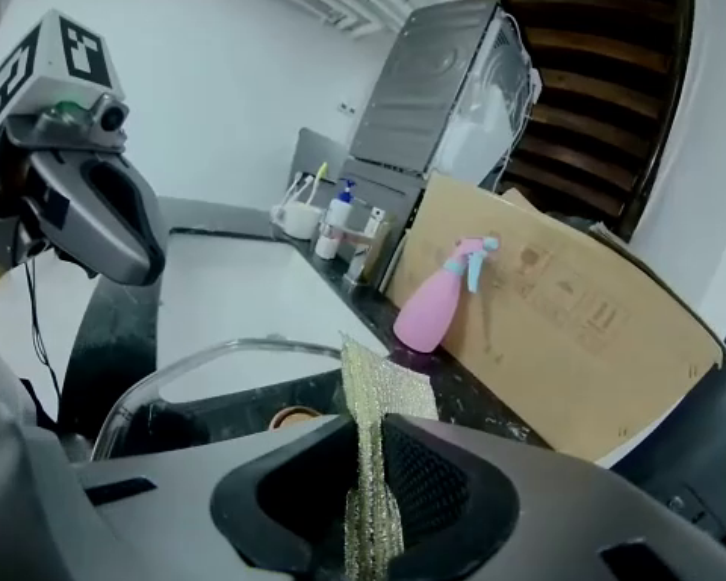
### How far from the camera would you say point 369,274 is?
51.1 cm

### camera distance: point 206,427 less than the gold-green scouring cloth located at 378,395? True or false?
False

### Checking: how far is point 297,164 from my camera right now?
197.5 cm

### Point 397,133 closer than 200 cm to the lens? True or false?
True

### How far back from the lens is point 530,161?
162.7 cm

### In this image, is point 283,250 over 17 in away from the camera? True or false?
True

